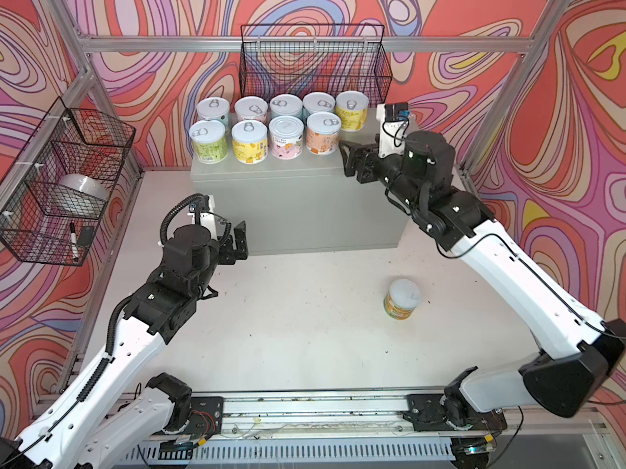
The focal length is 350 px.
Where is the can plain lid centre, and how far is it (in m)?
(287, 130), 0.737 m
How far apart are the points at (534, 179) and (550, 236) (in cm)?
16.1
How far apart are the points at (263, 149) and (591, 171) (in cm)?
72.4
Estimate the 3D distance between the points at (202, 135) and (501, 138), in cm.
94.0
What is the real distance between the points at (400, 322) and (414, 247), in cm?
24.0
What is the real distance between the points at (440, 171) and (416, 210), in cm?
6.9
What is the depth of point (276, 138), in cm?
73.2
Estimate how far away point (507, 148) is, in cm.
107.1
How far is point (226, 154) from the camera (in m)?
0.764
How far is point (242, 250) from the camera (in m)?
0.679
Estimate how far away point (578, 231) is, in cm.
80.1
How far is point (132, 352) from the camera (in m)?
0.464
